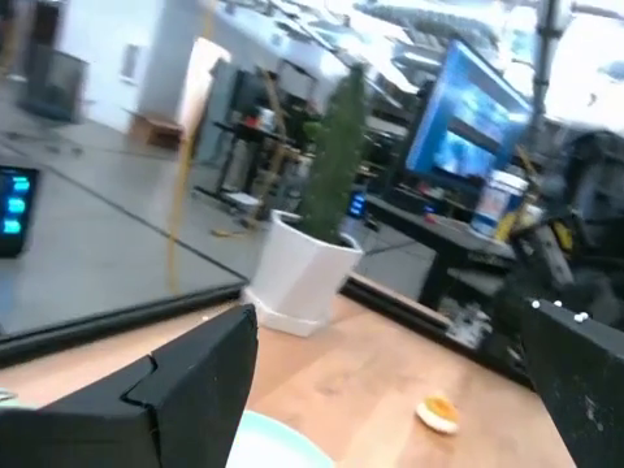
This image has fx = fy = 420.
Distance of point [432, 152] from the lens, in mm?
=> Roughly 1299 millimetres
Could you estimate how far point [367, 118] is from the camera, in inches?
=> Roughly 21.9 inches
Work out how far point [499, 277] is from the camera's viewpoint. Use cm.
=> Roughly 109.1 centimetres
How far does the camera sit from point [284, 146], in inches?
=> Roughly 184.7 inches
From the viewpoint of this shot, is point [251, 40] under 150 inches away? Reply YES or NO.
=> NO
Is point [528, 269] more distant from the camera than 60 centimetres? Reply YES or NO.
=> NO
